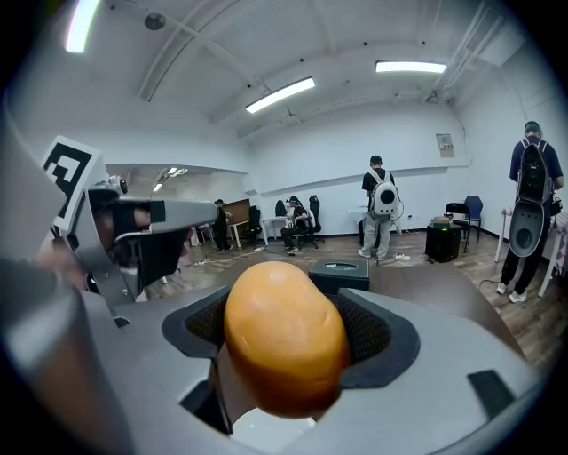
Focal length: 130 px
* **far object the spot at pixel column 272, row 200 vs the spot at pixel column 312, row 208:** the spot at pixel column 272, row 200
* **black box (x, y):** column 339, row 274
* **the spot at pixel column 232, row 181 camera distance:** 4.7 m
